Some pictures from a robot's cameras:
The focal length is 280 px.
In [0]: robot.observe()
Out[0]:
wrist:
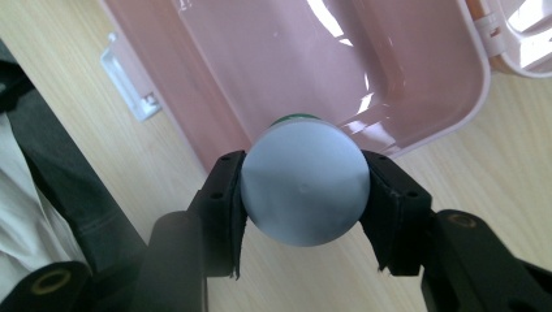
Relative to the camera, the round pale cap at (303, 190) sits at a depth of 0.08 m.
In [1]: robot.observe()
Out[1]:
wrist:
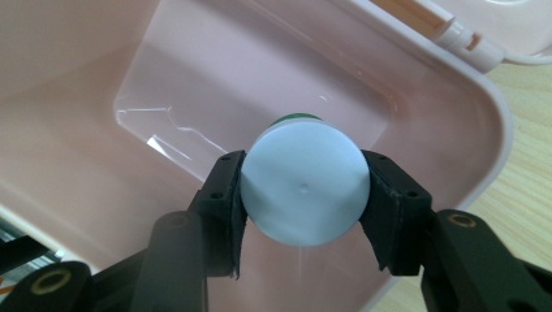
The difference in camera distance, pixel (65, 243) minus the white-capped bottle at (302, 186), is 0.05 m.
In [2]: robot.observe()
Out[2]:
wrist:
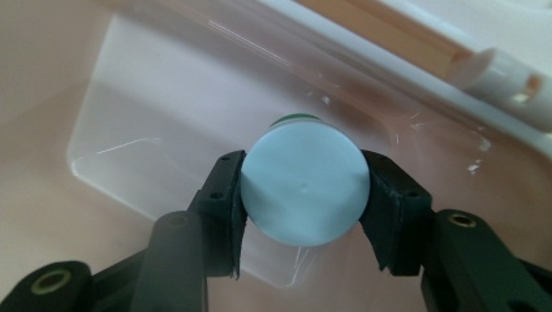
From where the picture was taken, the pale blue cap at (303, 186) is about 0.08 m away.
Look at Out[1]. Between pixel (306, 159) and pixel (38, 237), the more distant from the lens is pixel (38, 237).
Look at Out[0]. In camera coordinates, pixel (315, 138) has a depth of 0.08 m.
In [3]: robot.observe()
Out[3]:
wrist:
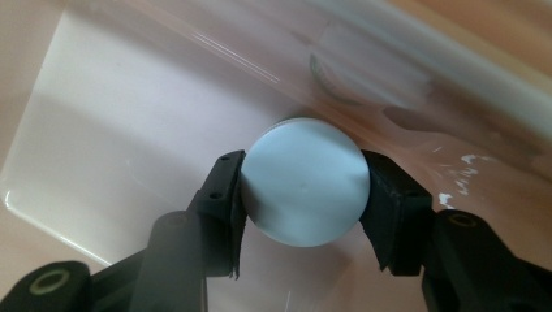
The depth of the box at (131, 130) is 0.16 m.
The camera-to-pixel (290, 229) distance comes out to 0.08 m.
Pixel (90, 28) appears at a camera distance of 0.15 m.
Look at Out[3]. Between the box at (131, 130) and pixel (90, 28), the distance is 0.06 m.
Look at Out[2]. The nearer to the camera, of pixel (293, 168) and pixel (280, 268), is pixel (293, 168).
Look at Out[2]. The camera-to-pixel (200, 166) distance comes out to 0.20 m.
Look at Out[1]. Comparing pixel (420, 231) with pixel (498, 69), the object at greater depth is pixel (498, 69).
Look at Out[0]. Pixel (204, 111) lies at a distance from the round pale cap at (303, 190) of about 0.14 m.
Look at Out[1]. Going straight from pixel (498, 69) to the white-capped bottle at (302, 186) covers 0.21 m.
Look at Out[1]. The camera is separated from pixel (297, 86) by 0.22 m.
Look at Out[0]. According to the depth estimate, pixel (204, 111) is 0.20 m from the camera.
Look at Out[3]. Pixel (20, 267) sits 0.15 m from the camera.
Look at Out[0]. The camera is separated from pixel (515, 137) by 0.27 m.
